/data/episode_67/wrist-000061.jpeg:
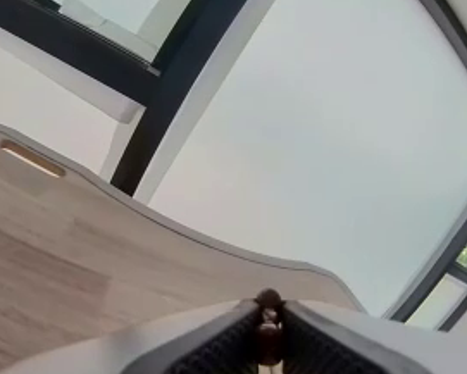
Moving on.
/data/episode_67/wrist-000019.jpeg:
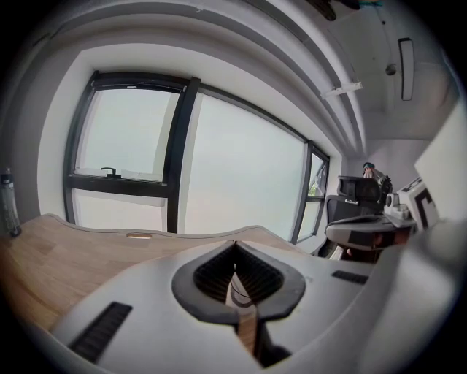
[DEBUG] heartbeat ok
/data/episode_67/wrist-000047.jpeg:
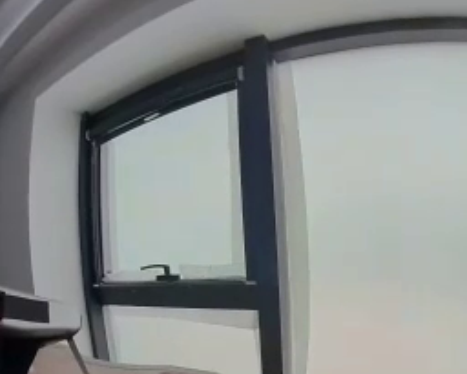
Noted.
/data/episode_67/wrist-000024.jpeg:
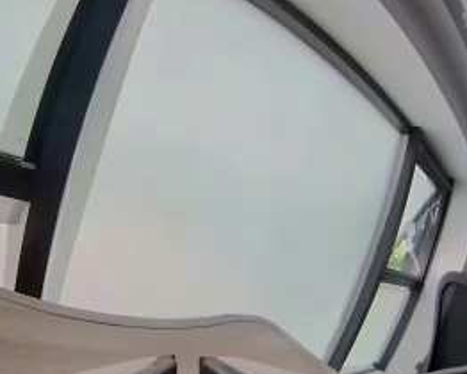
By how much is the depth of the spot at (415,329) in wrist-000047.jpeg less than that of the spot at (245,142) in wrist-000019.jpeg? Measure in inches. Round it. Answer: 14 in
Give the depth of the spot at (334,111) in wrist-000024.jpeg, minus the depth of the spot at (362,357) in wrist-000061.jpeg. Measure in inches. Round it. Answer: 46 in
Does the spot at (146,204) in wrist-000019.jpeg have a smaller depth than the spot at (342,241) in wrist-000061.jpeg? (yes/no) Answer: yes
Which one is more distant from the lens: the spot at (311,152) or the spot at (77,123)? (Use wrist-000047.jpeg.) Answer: the spot at (77,123)
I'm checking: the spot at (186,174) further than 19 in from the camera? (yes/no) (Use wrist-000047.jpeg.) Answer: yes
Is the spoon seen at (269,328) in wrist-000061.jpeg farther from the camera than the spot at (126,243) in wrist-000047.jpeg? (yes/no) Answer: no
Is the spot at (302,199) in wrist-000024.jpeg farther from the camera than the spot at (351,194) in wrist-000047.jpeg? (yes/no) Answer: yes
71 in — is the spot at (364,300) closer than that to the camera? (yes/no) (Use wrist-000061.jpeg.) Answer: yes
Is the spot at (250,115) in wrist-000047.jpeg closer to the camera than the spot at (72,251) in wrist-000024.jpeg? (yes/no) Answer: no
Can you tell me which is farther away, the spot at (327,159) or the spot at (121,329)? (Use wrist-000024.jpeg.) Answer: the spot at (327,159)
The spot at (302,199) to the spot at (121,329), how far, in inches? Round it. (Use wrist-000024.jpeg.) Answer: approx. 38 in
